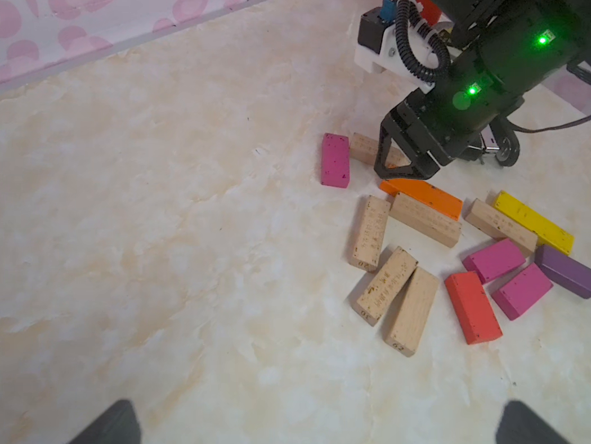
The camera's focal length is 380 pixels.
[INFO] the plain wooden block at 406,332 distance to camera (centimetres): 32
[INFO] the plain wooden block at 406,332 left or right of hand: right
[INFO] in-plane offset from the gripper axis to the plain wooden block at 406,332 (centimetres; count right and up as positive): 8, -15
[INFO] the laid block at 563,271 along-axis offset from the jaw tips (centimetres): 26
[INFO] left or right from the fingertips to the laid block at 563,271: right
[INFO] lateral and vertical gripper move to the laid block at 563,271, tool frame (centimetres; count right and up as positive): 25, -15
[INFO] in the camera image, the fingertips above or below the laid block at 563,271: below
